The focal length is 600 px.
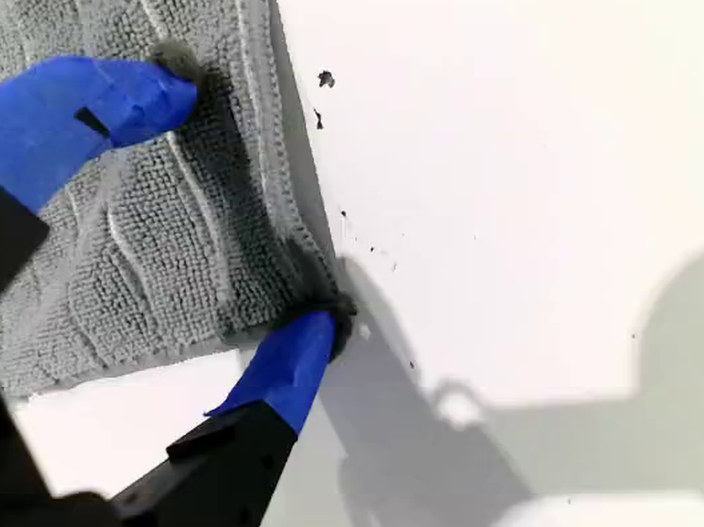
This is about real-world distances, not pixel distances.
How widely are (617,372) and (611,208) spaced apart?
0.03 m

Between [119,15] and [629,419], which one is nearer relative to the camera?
[629,419]

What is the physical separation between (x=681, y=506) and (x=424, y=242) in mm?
68

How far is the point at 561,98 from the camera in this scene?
0.350 feet

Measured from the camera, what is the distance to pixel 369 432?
13.8 cm

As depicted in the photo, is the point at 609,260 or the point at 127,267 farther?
the point at 127,267

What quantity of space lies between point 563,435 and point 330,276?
0.06m

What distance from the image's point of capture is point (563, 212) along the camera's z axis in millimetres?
109

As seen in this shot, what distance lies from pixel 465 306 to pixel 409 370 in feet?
0.07

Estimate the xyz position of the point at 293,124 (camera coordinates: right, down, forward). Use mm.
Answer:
(-13, -30, 132)

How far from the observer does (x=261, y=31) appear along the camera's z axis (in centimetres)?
13.0

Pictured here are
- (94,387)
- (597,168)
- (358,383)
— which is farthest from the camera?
(94,387)

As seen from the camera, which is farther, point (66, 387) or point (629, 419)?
point (66, 387)

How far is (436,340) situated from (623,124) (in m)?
0.06

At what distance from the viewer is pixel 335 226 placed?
13.4 centimetres

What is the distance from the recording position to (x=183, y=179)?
14.5 centimetres

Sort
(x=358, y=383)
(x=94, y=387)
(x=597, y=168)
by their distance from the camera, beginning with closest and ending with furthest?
(x=597, y=168)
(x=358, y=383)
(x=94, y=387)

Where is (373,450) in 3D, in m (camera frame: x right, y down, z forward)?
(0.005, 0.043, 0.139)

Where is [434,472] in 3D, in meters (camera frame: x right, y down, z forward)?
(0.018, 0.046, 0.131)

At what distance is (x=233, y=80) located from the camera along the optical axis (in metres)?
0.13

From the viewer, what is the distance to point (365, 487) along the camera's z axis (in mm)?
141

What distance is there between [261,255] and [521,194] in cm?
6.0

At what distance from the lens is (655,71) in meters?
0.10
